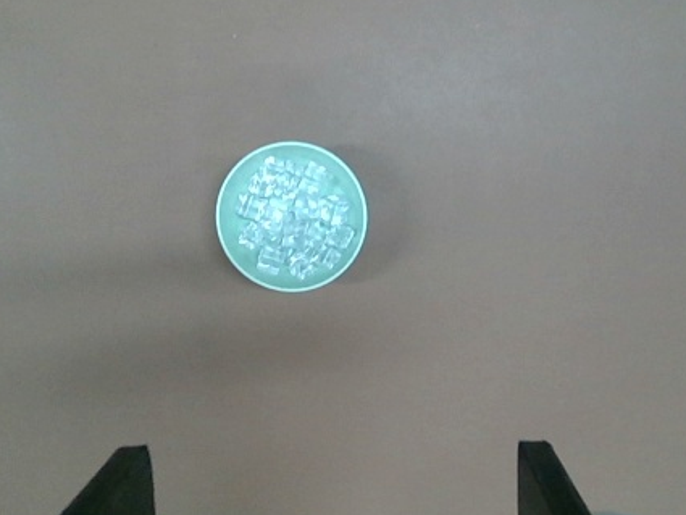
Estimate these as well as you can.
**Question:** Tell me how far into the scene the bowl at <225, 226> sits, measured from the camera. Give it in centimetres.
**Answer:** Approximately 57.6 centimetres

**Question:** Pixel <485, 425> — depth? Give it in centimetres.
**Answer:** Approximately 64.6 centimetres

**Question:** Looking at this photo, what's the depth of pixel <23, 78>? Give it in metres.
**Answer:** Approximately 0.595 metres

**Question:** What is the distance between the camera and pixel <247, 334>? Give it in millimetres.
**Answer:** Approximately 634 millimetres

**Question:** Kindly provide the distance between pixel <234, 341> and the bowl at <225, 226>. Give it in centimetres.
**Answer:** Approximately 12.7 centimetres

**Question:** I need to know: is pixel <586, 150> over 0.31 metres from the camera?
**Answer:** Yes

